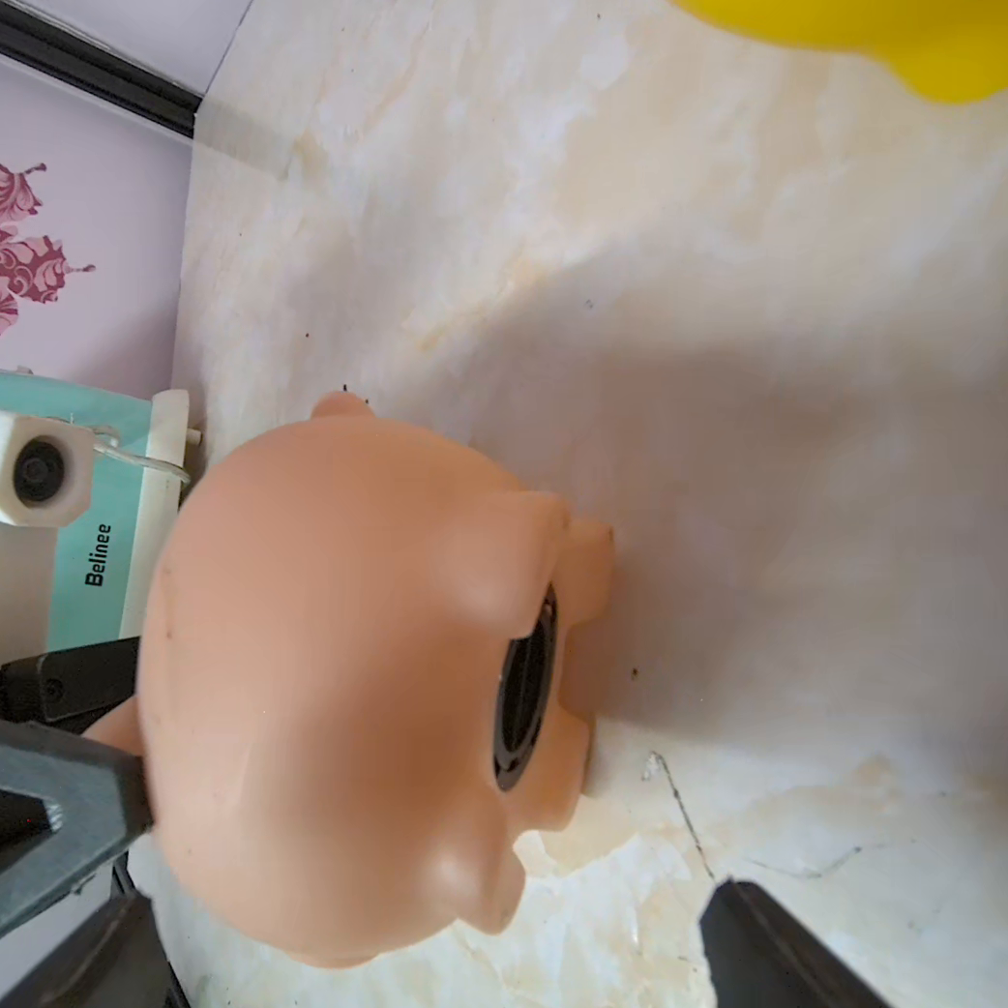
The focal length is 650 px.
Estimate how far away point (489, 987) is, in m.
0.20
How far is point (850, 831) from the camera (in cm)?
12.5
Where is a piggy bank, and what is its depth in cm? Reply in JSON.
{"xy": [370, 598], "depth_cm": 11.5}
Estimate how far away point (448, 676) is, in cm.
11.7
